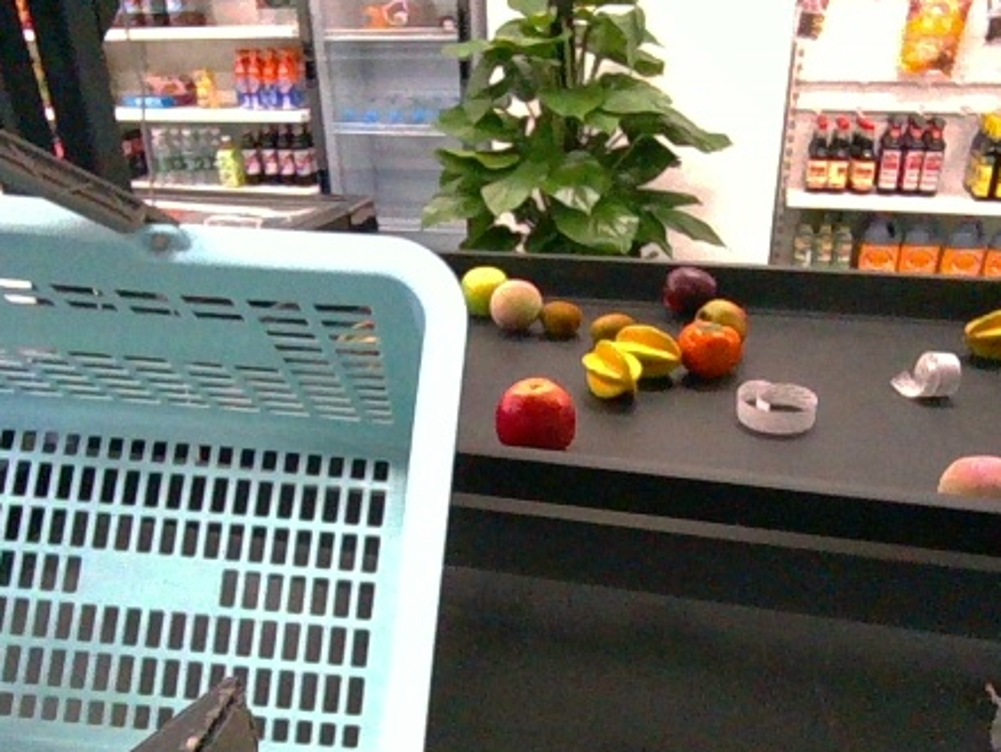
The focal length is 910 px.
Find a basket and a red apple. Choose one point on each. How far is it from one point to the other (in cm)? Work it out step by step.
Basket: at (170, 440), depth: about 53.3 cm
Red apple: at (537, 408), depth: about 109.6 cm
Offset across the image: about 23.4 cm
Depth offset = 109.6 - 53.3 = 56.3 cm
Distance = sqrt(offset across the image^2 + depth offset^2) = sqrt(23.4^2 + 56.3^2) = 61.0 cm
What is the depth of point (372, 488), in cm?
53.4
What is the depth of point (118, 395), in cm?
50.1
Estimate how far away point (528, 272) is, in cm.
165.9
